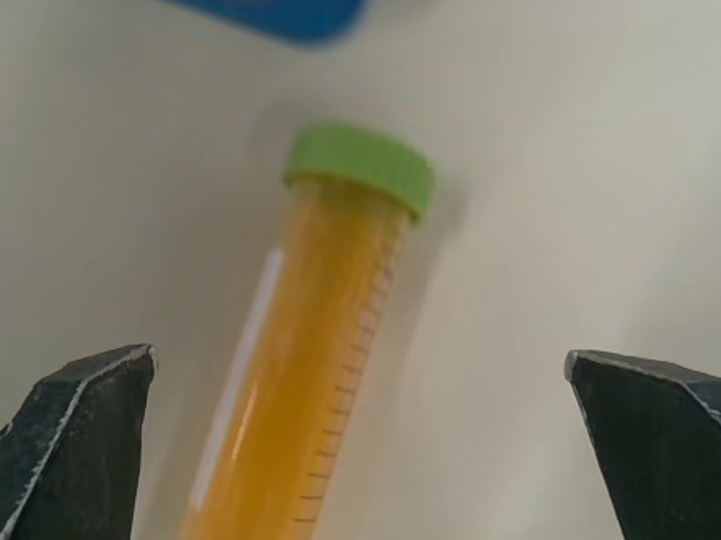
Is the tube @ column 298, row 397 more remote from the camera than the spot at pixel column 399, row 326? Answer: no
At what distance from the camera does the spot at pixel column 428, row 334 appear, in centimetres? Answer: around 16 centimetres
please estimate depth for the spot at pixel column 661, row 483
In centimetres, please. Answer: around 8 centimetres
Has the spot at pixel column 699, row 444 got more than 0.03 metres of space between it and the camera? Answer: yes
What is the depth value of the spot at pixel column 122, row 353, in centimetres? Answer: around 9 centimetres
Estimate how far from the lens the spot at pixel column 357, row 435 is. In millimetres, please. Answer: around 157 millimetres
